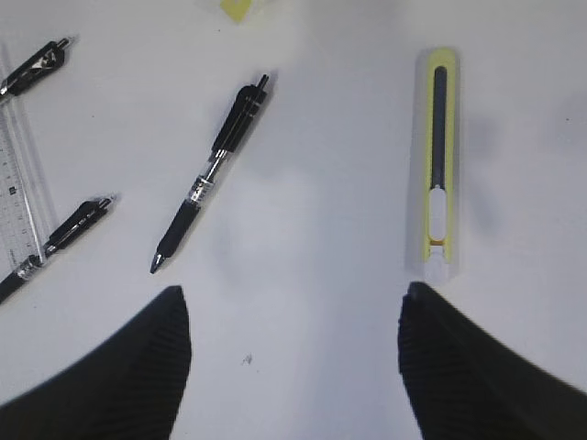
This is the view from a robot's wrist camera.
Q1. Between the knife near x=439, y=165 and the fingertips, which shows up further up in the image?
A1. the knife near x=439, y=165

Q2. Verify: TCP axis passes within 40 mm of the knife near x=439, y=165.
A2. no

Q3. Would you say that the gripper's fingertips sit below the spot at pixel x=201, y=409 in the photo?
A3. no

